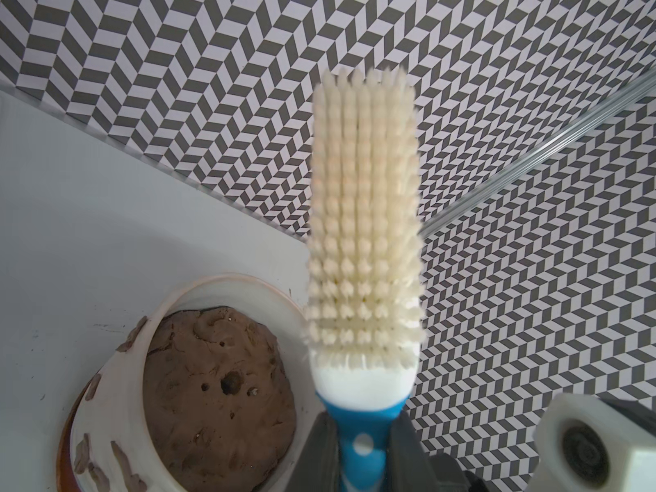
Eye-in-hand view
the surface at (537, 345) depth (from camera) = 24.7 inches.
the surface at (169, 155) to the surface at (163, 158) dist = 0.6 inches.
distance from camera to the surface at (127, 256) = 16.3 inches.
